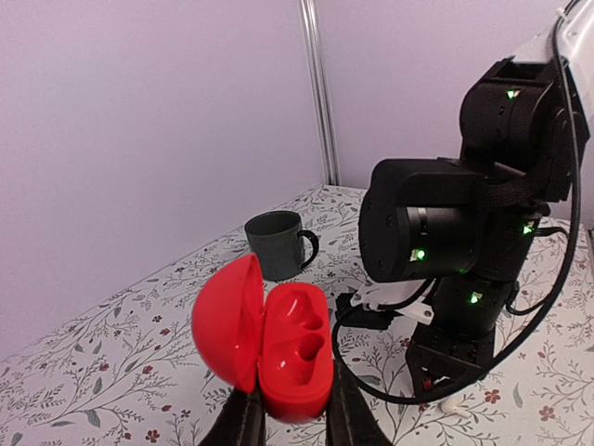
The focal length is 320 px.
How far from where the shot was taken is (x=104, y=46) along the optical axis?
1.396 ft

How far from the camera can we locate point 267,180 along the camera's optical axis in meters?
0.771

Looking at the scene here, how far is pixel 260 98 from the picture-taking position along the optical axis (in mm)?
706

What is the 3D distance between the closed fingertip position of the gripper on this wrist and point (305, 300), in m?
0.027

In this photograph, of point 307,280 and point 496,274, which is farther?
point 307,280

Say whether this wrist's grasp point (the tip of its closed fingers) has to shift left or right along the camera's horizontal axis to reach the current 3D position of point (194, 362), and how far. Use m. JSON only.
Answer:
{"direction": "left", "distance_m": 0.125}

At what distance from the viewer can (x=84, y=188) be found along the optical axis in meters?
0.457

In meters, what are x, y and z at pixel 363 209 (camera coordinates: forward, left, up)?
(0.195, -0.043, 0.006)

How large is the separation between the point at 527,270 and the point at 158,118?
0.686 meters

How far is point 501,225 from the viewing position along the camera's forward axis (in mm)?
167

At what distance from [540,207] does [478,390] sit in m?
0.200

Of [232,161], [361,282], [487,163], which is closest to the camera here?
[487,163]

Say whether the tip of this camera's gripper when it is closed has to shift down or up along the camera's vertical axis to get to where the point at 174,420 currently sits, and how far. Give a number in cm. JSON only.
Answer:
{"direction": "down", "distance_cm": 16.4}

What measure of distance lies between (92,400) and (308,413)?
15.05 inches

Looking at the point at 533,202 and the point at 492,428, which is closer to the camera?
the point at 533,202

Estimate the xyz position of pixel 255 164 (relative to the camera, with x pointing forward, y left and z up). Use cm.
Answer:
(73.4, 9.1, 12.6)

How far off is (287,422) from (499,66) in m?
0.241

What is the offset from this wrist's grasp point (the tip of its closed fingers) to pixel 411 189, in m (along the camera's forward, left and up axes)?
(0.059, -0.059, 0.067)

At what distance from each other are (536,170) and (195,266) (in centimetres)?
56.4

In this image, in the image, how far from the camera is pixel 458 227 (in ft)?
0.518

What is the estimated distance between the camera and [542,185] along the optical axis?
0.457 ft

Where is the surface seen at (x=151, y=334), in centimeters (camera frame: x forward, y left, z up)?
(41.3, 20.9, -16.9)

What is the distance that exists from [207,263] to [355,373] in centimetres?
37.1

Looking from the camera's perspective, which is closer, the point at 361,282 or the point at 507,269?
the point at 507,269

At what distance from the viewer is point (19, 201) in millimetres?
372

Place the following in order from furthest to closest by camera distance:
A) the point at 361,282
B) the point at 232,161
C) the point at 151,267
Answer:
the point at 232,161
the point at 151,267
the point at 361,282

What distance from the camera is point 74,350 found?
38.1 centimetres
